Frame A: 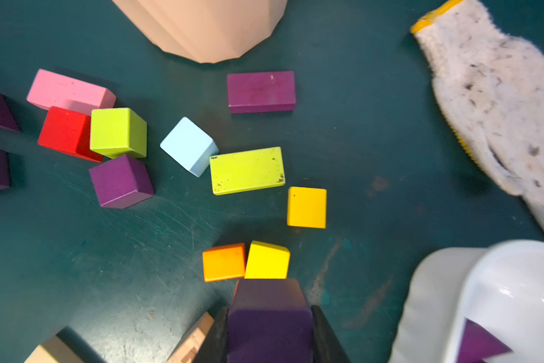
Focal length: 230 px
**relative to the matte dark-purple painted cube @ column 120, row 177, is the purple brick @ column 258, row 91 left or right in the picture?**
Right

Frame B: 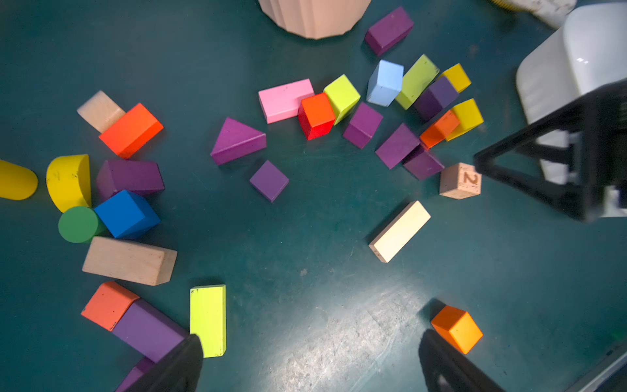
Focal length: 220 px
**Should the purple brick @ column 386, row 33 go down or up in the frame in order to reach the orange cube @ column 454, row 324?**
Down

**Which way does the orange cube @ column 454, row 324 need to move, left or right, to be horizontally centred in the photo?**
Left

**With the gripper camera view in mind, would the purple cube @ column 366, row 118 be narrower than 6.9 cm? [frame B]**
Yes

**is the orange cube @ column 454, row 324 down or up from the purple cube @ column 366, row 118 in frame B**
Down

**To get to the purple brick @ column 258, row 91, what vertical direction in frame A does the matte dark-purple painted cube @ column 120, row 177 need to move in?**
Up

